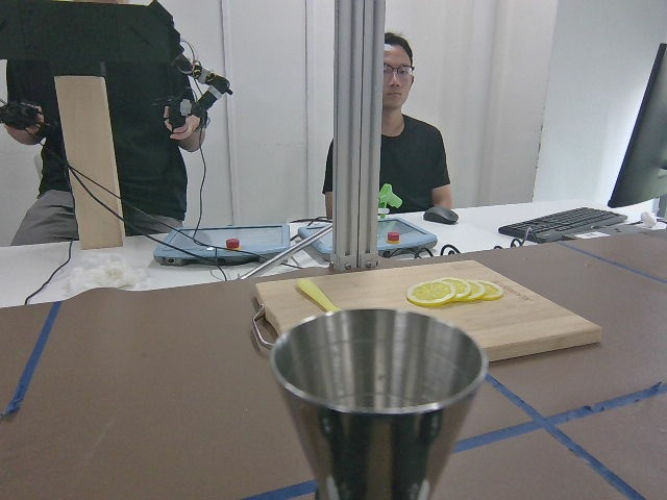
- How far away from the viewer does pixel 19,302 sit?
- Roughly 86.6 cm from the viewpoint.
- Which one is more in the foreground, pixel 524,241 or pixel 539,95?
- Going with pixel 524,241.
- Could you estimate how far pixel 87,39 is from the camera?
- Depth: 104.3 cm.
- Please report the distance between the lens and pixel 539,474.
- 33.4 cm or so.
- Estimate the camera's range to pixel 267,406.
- It's 40.6 cm away.
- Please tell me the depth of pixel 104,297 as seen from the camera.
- I'd estimate 62.2 cm.
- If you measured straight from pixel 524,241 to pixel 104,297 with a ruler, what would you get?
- roughly 101.4 cm
